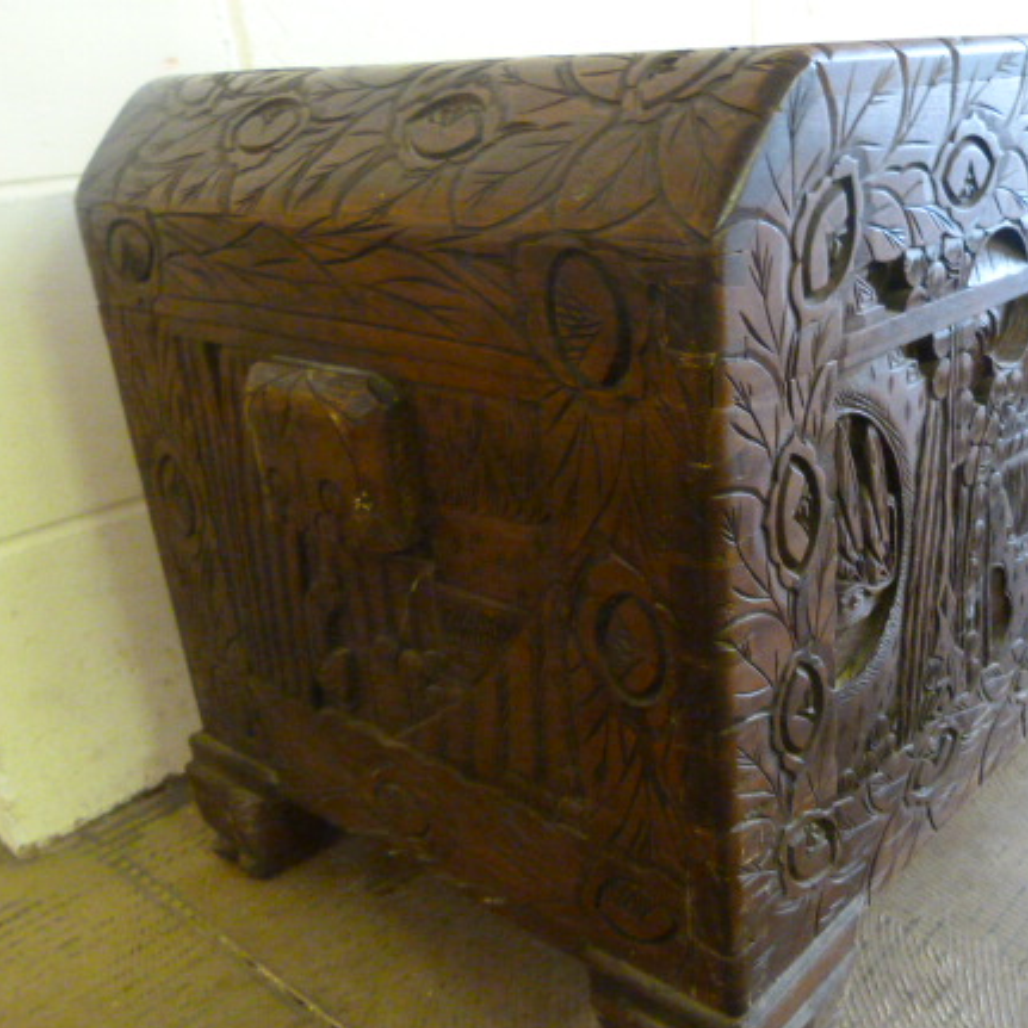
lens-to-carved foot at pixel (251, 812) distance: 101cm
